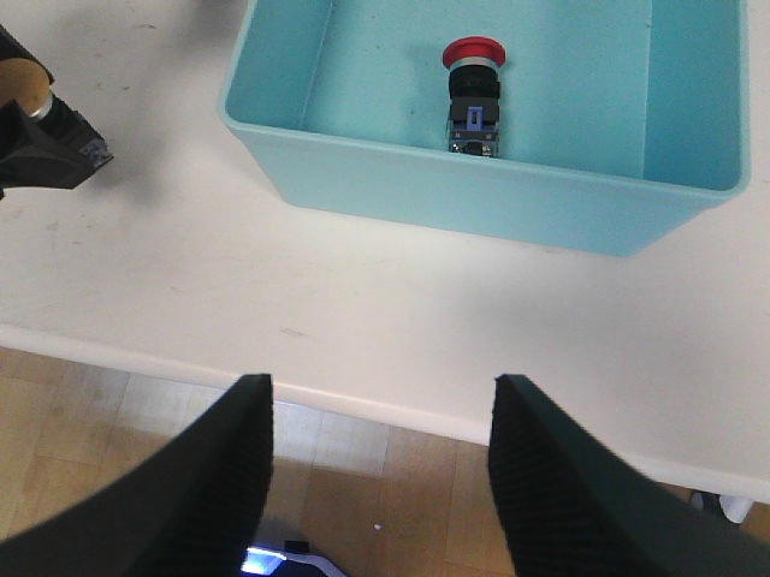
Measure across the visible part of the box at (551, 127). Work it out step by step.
Real size: about 23.2 cm
Edge pixels: (230, 127), (746, 127)
Size in pixels = 746 - 230 = 516 px
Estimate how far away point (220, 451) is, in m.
0.083
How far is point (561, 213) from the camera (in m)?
0.306
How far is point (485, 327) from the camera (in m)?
0.350
